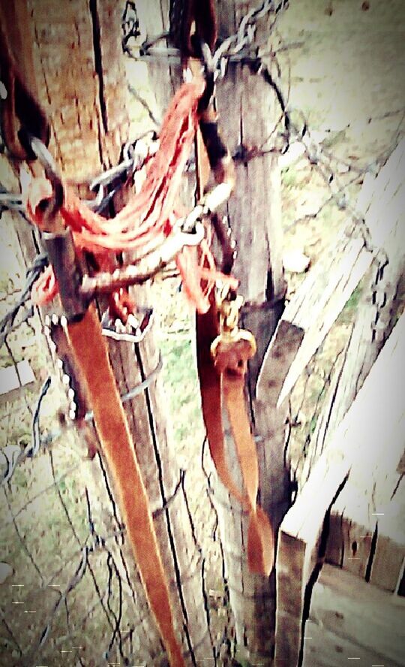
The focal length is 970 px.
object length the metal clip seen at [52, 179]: 9.2 cm
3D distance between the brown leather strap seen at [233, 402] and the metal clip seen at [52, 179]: 33.9 cm
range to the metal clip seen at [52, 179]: 96.4 cm
